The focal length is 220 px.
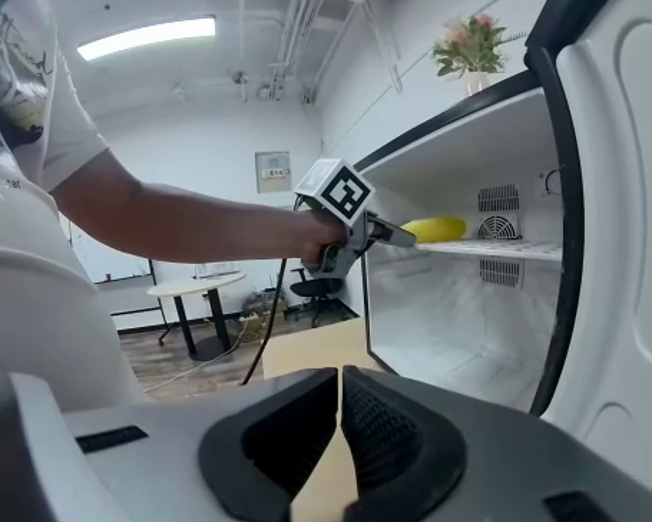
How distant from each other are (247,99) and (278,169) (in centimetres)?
113.9

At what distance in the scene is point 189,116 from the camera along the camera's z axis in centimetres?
235.1

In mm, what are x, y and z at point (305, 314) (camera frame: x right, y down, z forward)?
(-270, 714, 2829)

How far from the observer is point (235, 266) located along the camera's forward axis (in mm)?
2246

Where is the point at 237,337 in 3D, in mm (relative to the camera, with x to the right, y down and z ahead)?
(-1007, 861, 2294)

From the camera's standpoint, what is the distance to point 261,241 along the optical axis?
0.894 feet

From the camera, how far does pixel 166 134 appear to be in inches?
90.39

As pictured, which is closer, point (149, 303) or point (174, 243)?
point (174, 243)

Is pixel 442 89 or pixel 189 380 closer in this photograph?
pixel 442 89

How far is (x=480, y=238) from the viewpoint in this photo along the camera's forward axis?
14.96 inches

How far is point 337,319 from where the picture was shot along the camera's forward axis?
2594mm

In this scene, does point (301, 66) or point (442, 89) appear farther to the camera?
point (301, 66)

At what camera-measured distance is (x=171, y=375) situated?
161.9 centimetres

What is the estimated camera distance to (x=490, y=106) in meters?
0.15

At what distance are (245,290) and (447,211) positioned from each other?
2.82m

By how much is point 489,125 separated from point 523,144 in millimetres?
82

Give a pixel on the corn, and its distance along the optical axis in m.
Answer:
(436, 230), 0.363 m

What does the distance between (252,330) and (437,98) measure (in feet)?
9.00

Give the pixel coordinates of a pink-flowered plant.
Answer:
(469, 40)
